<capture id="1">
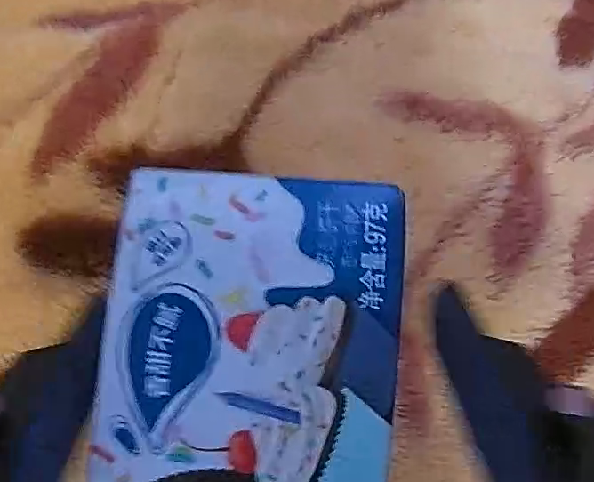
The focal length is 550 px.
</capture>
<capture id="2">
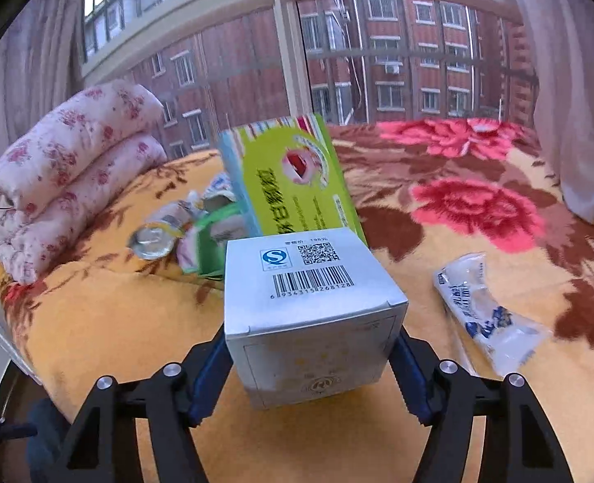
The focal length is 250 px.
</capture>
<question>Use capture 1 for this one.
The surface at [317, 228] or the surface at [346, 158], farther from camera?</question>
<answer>The surface at [346, 158].</answer>
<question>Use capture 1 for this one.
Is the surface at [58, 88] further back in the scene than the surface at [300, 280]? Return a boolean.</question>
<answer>True</answer>
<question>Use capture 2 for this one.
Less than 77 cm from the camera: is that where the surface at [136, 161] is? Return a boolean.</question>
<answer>True</answer>
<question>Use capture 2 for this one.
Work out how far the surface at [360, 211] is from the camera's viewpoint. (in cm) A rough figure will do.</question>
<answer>About 30 cm.</answer>
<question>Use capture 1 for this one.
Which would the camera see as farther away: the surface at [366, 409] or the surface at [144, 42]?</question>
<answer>The surface at [144, 42].</answer>
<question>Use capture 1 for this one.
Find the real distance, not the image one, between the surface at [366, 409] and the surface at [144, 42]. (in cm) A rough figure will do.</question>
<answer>About 14 cm.</answer>
